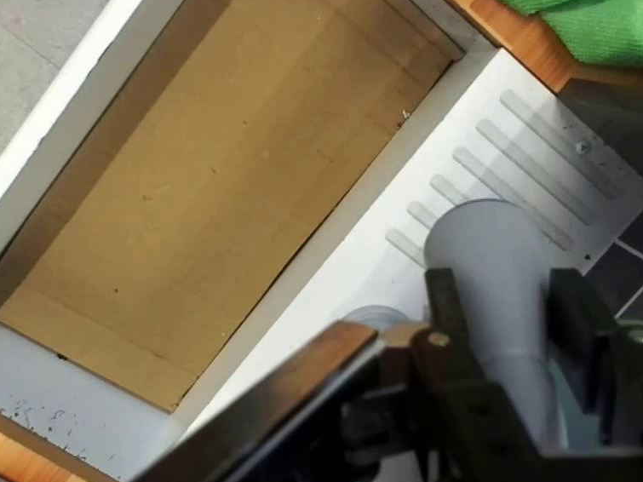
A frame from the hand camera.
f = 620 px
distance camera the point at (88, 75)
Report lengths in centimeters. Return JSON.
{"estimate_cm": 32.3}
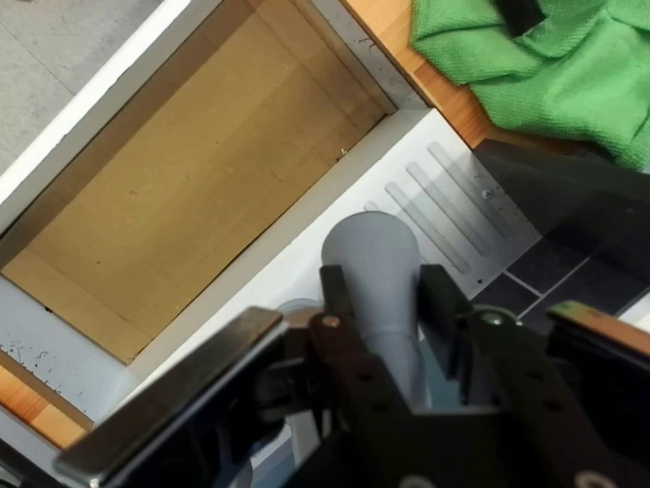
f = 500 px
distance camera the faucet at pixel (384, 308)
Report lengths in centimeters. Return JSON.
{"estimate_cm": 16.0}
